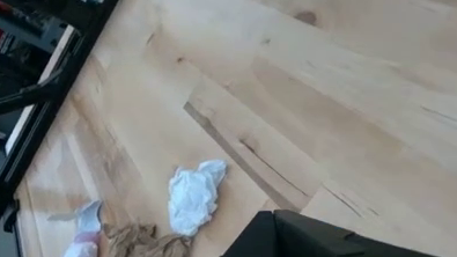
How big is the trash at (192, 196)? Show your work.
Actual size: about 6.4 cm
Edges: (183, 234), (200, 165)
Size in pixels = sqrt((200 - 183)^2 + (234 - 165)^2) = 71 px
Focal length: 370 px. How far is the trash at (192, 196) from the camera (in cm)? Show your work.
Distance = focal length * actual size / size in pixels = 370 * 6.4 / 71 = 33.4 cm
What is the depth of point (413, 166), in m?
0.23
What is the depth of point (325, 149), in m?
0.27
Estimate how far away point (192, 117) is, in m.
0.39
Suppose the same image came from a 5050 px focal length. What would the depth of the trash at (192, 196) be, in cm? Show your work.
Distance = focal length * actual size / size in pixels = 5050 * 6.4 / 71 = 455.2 cm
